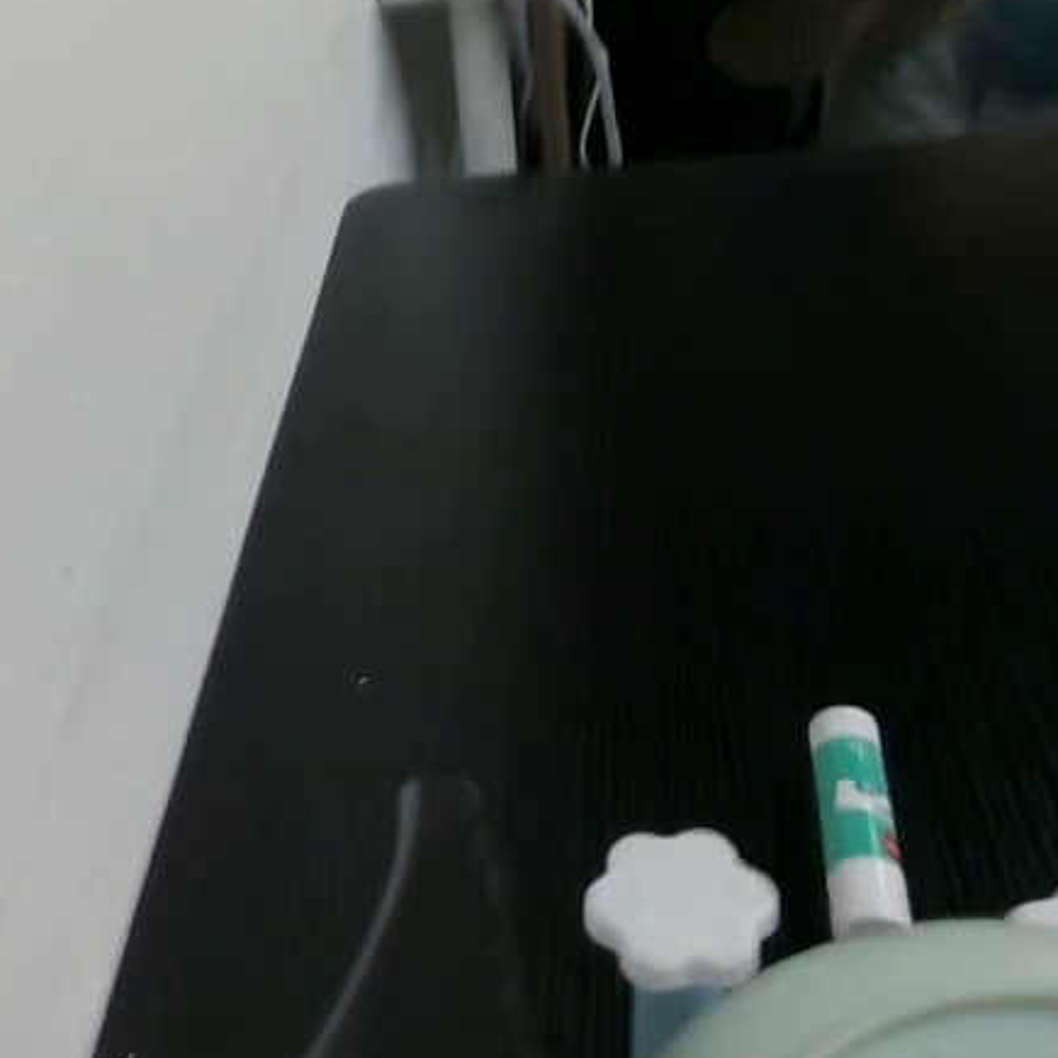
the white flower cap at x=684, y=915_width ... 3 centimetres
